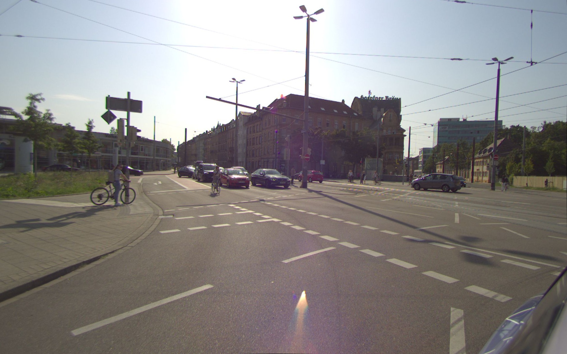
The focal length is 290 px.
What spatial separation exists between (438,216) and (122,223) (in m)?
10.1

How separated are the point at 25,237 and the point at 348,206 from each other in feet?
34.4

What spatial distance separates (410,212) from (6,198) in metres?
15.2

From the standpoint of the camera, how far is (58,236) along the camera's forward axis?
630cm

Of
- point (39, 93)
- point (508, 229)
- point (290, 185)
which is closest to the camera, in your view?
point (508, 229)

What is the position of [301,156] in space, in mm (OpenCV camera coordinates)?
(1821, -1326, 24072)

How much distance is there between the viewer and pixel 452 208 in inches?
525

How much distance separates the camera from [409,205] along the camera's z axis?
43.5 feet

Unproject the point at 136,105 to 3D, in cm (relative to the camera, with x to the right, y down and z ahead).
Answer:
(-614, -280, 1255)

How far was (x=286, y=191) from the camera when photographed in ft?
64.4

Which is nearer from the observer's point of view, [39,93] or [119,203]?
[119,203]

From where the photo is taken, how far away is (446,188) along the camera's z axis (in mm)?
26304

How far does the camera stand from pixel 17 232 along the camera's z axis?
655 cm

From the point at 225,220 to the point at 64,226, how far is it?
4002mm

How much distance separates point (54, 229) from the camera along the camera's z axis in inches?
276

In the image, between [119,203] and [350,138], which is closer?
[119,203]

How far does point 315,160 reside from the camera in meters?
63.8

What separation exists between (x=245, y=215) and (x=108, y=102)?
7524mm

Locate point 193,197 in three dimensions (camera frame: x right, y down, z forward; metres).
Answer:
(-4.61, 1.22, 15.68)

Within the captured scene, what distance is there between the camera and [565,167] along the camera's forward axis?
61.8 metres

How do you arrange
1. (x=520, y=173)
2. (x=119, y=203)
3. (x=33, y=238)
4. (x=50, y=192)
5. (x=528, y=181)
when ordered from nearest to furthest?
(x=33, y=238) < (x=119, y=203) < (x=50, y=192) < (x=528, y=181) < (x=520, y=173)

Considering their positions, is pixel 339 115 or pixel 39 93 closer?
pixel 39 93

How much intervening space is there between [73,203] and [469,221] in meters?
14.1
